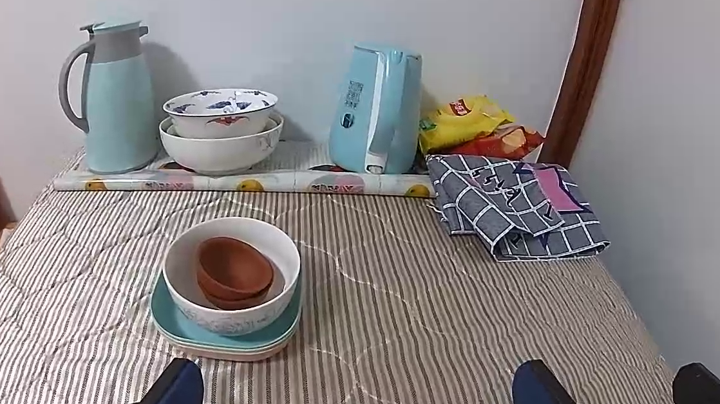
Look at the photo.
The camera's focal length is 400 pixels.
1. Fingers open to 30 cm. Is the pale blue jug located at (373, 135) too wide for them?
No
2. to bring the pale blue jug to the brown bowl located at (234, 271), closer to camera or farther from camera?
closer
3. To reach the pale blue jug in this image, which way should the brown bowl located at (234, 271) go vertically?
up
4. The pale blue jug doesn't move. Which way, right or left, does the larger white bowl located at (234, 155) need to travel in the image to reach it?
right
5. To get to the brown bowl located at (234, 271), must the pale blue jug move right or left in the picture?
left
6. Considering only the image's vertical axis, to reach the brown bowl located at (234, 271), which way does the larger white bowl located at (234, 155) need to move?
down
